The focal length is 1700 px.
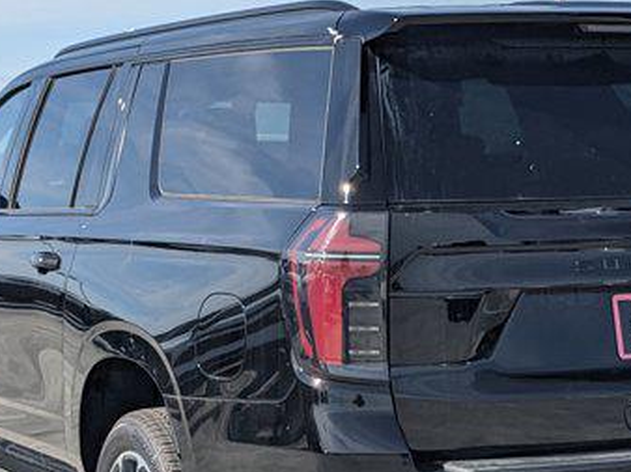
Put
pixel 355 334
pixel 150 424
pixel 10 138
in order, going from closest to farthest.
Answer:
pixel 355 334 → pixel 150 424 → pixel 10 138

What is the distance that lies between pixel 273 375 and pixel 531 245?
706mm

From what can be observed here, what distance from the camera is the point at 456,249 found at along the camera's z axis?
4058 millimetres

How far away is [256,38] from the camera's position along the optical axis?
482cm

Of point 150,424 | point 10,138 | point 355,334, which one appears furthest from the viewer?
point 10,138

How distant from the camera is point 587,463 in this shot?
406cm

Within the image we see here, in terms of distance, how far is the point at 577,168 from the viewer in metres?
4.26

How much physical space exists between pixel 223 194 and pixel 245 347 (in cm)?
59

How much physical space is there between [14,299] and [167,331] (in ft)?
4.54

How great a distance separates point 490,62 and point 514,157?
0.26m

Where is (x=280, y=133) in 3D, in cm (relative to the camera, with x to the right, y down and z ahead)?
(-9, -27, 455)

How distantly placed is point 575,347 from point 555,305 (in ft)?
0.38

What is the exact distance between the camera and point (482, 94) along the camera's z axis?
13.9 ft

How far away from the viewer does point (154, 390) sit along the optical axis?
5.01m

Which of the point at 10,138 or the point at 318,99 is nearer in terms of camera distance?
the point at 318,99

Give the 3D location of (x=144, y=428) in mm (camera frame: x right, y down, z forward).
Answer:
(-481, 542, 4792)

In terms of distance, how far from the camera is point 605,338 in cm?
411

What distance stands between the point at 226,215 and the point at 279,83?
392mm

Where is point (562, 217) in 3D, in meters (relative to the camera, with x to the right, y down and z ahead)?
(0.61, -0.05, 4.16)

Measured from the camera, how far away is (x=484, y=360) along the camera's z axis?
4.04 metres

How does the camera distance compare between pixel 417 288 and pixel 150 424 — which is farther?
pixel 150 424

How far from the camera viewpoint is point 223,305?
4.40 meters

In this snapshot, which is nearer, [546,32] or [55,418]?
[546,32]
